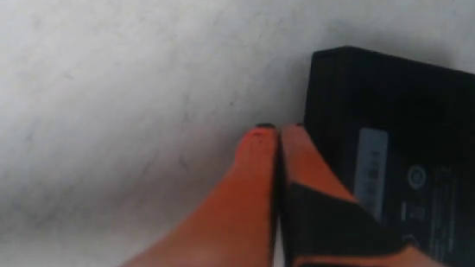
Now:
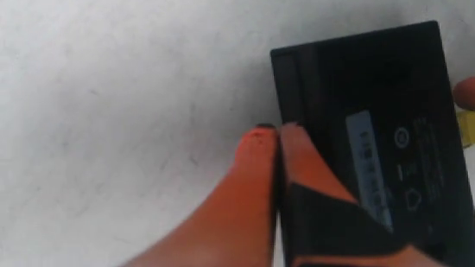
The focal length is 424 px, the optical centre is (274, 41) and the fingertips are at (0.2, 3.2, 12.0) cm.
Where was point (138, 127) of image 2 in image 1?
[120, 120]
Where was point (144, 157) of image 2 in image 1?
[125, 157]
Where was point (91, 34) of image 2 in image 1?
[67, 5]
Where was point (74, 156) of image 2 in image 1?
[39, 152]
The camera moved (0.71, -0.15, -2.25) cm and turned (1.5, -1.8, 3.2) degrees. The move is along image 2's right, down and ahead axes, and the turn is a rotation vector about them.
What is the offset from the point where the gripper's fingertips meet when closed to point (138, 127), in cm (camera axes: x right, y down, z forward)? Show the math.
In image 1: (120, 120)
Lens distortion: small
With the camera's turn undone = (120, 120) rotated by (-1.5, 1.8, -3.2) degrees = (139, 139)
Parallax in y = 139 − 127 = 12 px
Pixels from centre = 139 − 41 = 98 px
Depth = (focal length × move down − pixels from centre × move ahead) ÷ parallax = (424 × (-0.15) − 98 × (-2.25)) ÷ 12 = (-63.6 − (-220.5)) ÷ 12 = 156.9 ÷ 12 = 13.1 cm
Right of the camera = (x − centre x) × depth ÷ focal length = (138 − 274) × 13.1 ÷ 424 = -4.2 cm
Down from the camera = (y − centre y) × depth ÷ focal length = (127 − 41) × 13.1 ÷ 424 = 2.7 cm
From the fingertips = (right, down, depth) − fingertips = (-4.2, 2.7, 13.1) − (0.2, 3.2, 12.0) = (-4.4, -0.5, 1.1) cm
Would closing now pinch that exact spot? maybe
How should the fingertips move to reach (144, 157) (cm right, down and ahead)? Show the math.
In image 1: (125, 157)
Lens distortion: small
With the camera's turn undone = (125, 157) rotated by (-1.5, 1.8, -3.2) degrees = (146, 176)
Parallax in y = 176 − 157 = 19 px
Pixels from centre = 176 − 41 = 135 px
Depth = (focal length × move down − pixels from centre × move ahead) ÷ parallax = (424 × (-0.15) − 135 × (-2.25)) ÷ 19 = (-63.6 − (-303.75)) ÷ 19 = 240.15 ÷ 19 = 12.6 cm
Right of the camera = (x − centre x) × depth ÷ focal length = (144 − 274) × 12.6 ÷ 424 = -3.9 cm
Down from the camera = (y − centre y) × depth ÷ focal length = (157 − 41) × 12.6 ÷ 424 = 3.4 cm
From the fingertips = (right, down, depth) − fingertips = (-3.9, 3.4, 12.6) − (0.2, 3.2, 12.0) = (-4.1, 0.2, 0.6) cm
Would closing now pinch that exact spot? maybe
